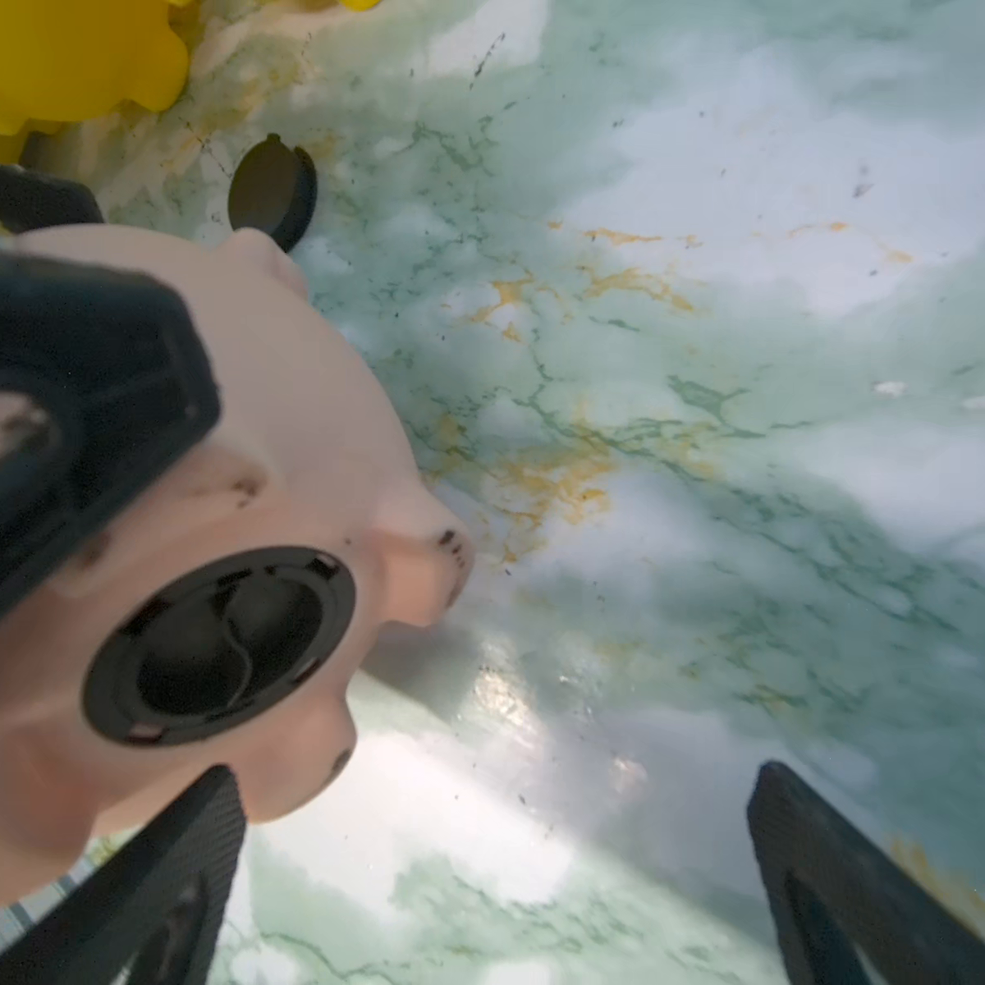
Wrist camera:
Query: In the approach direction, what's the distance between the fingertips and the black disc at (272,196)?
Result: About 13.4 centimetres, forward only.
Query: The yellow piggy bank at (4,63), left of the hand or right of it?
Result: The yellow piggy bank at (4,63)? left.
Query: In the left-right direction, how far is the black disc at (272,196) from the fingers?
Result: Roughly 6.9 centimetres to the left for the black disc at (272,196).
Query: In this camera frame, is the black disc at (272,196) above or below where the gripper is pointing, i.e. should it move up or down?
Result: Nudge it up.
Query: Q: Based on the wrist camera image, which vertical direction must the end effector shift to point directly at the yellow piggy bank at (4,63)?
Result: Needs to go up.
